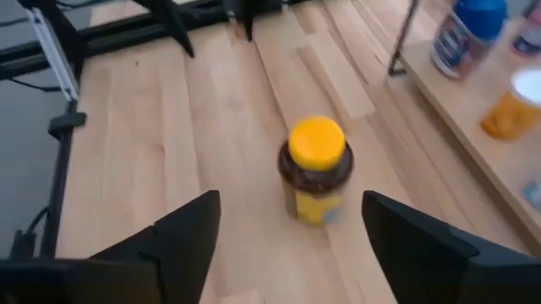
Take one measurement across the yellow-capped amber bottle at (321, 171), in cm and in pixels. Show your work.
Actual size ≈ 6.6 cm
Edge pixels: (278, 157), (346, 180)
Size in the image = sqrt((346 - 278)^2 + (180 - 157)^2) = 72 px
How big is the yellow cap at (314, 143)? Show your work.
Actual size ≈ 4.8 cm
Edge pixels: (288, 143), (345, 143)
Size in the image = 345 - 288 = 57 px
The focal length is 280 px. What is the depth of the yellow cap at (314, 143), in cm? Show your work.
Distance = focal length * actual size / size in the image = 280 * 4.8 / 57 = 23.6 cm
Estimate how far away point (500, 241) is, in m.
0.299
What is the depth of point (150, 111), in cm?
45.4
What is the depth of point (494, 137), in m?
0.313
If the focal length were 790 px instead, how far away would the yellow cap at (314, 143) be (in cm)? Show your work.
Distance = focal length * actual size / size in the image = 790 * 4.8 / 57 = 66.5 cm
